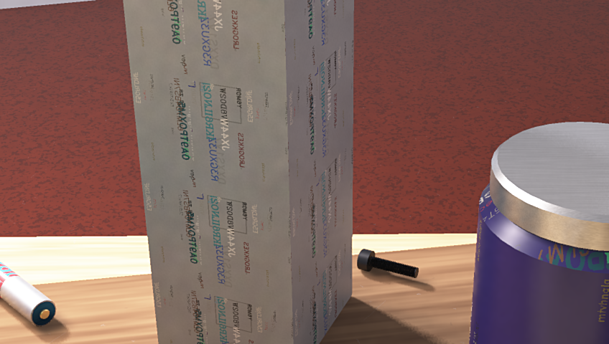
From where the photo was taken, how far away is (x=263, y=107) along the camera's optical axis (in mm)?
407

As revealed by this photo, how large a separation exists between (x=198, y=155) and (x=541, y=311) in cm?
15.5

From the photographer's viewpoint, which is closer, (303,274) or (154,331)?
(303,274)

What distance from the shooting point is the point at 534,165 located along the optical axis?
38.1 centimetres

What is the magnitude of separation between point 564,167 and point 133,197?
2.088 meters

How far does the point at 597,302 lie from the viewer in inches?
14.11

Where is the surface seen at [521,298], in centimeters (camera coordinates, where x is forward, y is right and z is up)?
(37.3, 7.9, -4.6)

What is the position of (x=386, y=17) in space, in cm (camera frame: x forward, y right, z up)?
(348.7, 27.6, 52.4)

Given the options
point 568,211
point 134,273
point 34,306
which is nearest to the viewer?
point 568,211

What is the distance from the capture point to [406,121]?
9.029 feet

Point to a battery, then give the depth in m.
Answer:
[25, 297], 0.506 m

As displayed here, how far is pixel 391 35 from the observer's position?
10.937 feet

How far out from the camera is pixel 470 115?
2.777m

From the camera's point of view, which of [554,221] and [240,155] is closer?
[554,221]

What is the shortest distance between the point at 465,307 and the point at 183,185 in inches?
6.46

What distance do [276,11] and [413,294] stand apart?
19.8 centimetres

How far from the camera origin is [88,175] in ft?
8.221

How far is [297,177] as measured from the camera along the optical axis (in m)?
0.427
